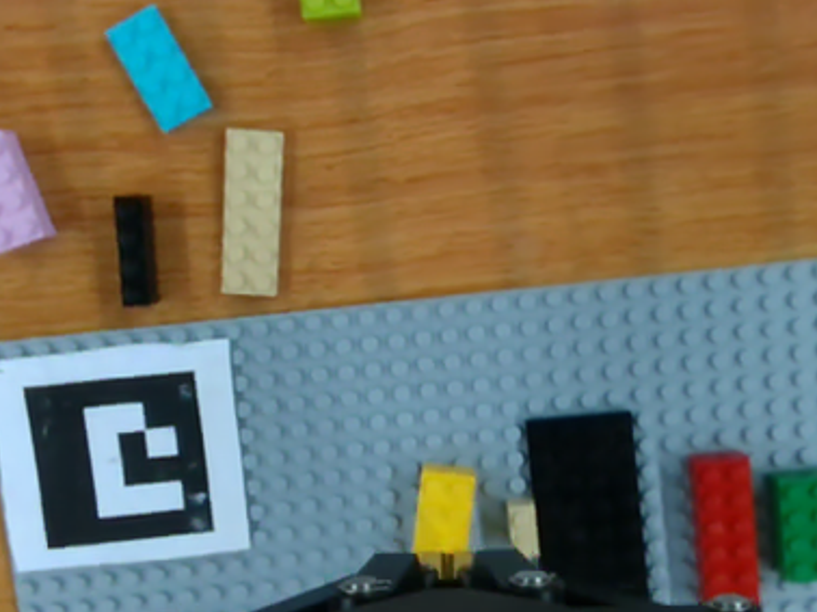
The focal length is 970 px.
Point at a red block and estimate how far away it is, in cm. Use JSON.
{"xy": [720, 472], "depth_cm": 28.8}
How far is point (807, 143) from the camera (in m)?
0.288
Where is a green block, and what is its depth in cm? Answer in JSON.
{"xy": [802, 487], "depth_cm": 29.0}
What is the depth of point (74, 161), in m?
0.288
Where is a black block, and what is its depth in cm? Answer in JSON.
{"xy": [582, 453], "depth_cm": 29.2}
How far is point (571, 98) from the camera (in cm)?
28.6
